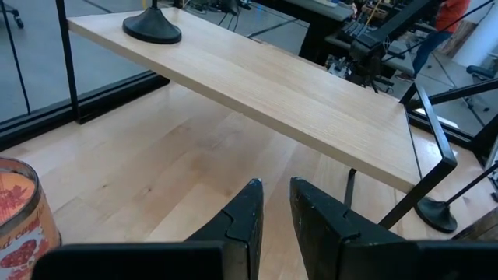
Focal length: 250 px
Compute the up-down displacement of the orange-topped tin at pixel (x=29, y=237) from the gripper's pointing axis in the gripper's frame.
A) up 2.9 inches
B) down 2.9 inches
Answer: B
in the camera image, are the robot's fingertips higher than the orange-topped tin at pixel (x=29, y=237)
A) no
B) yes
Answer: B
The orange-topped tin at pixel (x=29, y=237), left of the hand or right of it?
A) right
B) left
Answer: B
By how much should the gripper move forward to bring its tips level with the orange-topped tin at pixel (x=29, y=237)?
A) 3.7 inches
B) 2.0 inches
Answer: B
